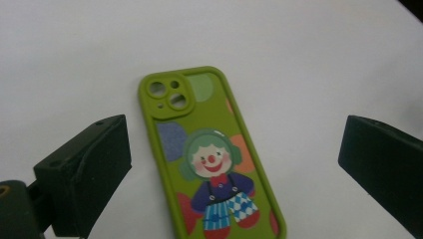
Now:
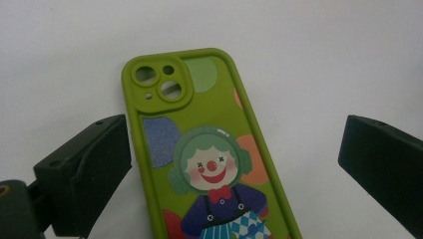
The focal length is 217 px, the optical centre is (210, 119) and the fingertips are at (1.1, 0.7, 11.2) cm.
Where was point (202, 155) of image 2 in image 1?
[204, 151]
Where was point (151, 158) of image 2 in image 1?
[165, 154]
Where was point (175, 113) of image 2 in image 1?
[181, 118]
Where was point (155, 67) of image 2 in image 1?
[164, 82]
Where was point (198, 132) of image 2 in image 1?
[200, 134]
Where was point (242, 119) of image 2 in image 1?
[234, 123]
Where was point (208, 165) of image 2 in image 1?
[208, 159]
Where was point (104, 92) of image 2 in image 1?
[123, 102]
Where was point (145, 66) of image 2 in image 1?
[156, 81]
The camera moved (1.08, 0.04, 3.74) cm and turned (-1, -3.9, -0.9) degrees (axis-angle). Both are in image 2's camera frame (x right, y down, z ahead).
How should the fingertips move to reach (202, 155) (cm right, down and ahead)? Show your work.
In image 1: (204, 151)
Lens distortion: small
Without the rotation = (204, 151) rotated by (1, 3.9, 0.9) degrees = (218, 147)
Disparity in x = 218 - 202 = 16 px
Pixels from centre = 218 - 210 = 8 px
Depth = (focal length * move right - pixels from centre * move ahead) / disparity = (217 * 1.08 - 8 * 3.74) / 16 = (234.36 - 29.92) / 16 = 204.44 / 16 = 12.8 cm
Right of the camera = (x - centre x) * depth / focal length = (202 - 210) * 12.8 / 217 = -0.5 cm
Down from the camera = (y - centre y) * depth / focal length = (155 - 119) * 12.8 / 217 = 2.1 cm
From the fingertips = (right, down, depth) - fingertips = (-0.5, 2.1, 12.8) - (1.1, 0.7, 11.2) = (-1.6, 1.4, 1.6) cm
If I closed now, would that point be between the fingertips? no
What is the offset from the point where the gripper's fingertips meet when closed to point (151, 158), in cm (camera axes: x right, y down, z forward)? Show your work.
In image 1: (165, 154)
Lens distortion: small
Without the rotation = (165, 154) rotated by (1, 3.9, 0.9) degrees = (180, 149)
Disparity in x = 180 - 151 = 29 px
Pixels from centre = 180 - 210 = -30 px
Depth = (focal length * move right - pixels from centre * move ahead) / disparity = (217 * 1.08 - (-30) * 3.74) / 29 = (234.36 - (-112.2)) / 29 = 346.56 / 29 = 12.0 cm
Right of the camera = (x - centre x) * depth / focal length = (151 - 210) * 12.0 / 217 = -3.3 cm
Down from the camera = (y - centre y) * depth / focal length = (158 - 119) * 12.0 / 217 = 2.2 cm
From the fingertips = (right, down, depth) - fingertips = (-3.3, 2.2, 12.0) - (1.1, 0.7, 11.2) = (-4.4, 1.5, 0.8) cm
If I closed now, would that point be between the fingertips? maybe
